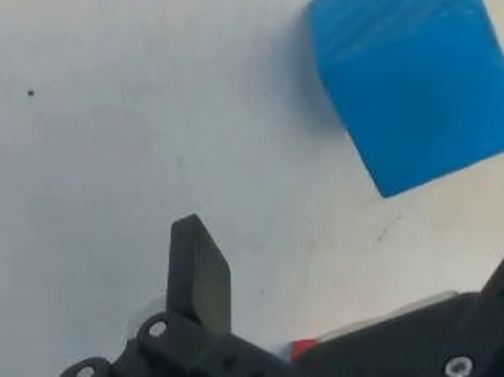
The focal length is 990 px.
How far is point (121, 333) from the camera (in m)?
0.415
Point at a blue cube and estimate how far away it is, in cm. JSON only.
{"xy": [418, 64], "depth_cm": 27.7}
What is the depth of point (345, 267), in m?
0.389
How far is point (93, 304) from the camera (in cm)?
40.5
